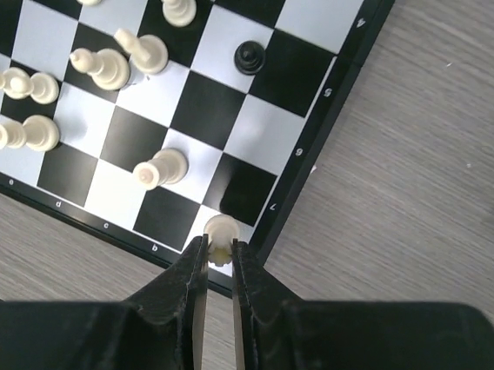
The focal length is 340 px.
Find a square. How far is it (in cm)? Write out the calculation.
Position in the image: (229, 29)
Opposite edges: (217, 80), (243, 17)
Size in the image = √((243 - 217)² + (80 - 17)²) = 68 px
Real size ≈ 3.1 cm
Depth = focal length × real size / size in the image = 340 × 3.1 / 68 = 15.5 cm
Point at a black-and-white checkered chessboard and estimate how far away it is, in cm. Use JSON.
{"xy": [250, 134], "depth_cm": 17.4}
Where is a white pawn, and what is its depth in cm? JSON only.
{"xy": [148, 51], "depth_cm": 15.0}
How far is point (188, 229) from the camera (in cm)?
19.2
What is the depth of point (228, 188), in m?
0.183
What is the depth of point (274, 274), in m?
0.208
